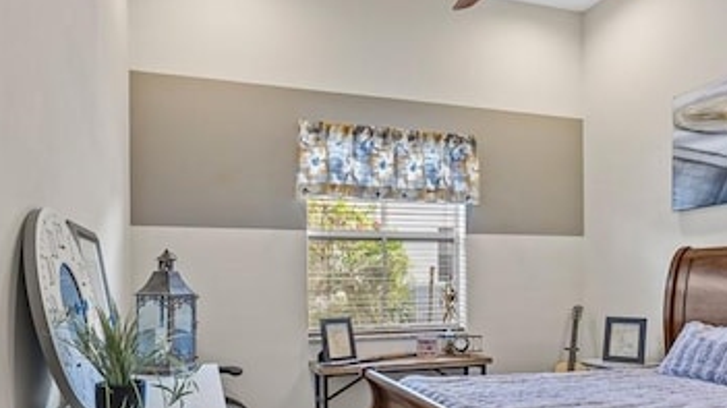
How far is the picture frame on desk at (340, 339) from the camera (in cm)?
392.0
